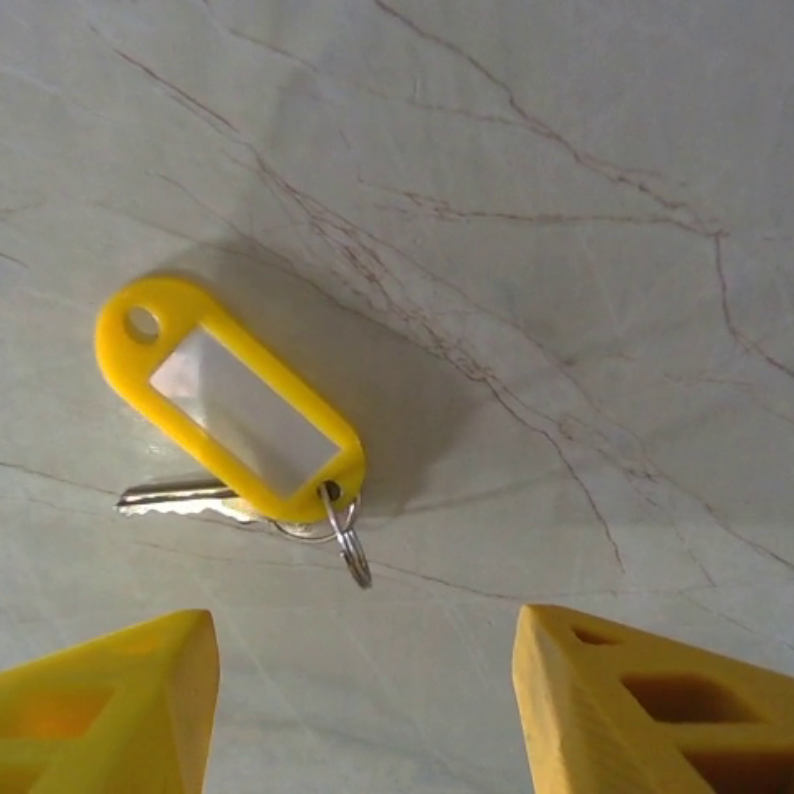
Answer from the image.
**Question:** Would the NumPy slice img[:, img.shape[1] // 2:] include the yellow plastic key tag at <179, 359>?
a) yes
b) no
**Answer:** b

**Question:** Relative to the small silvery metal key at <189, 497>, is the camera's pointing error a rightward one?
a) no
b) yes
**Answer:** b

